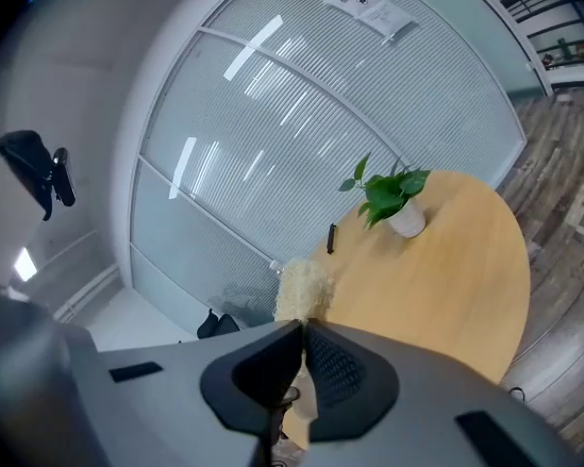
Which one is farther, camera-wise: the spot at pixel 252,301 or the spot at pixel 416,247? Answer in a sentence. In this photo, of the spot at pixel 252,301 and the spot at pixel 416,247, the more distant one is the spot at pixel 252,301.
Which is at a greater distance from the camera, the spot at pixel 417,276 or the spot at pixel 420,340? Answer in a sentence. In this photo, of the spot at pixel 417,276 and the spot at pixel 420,340, the more distant one is the spot at pixel 417,276.
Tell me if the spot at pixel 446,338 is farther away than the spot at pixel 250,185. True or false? False
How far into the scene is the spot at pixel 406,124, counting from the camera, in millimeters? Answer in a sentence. Seen from the camera, the spot at pixel 406,124 lies at a depth of 646 mm.
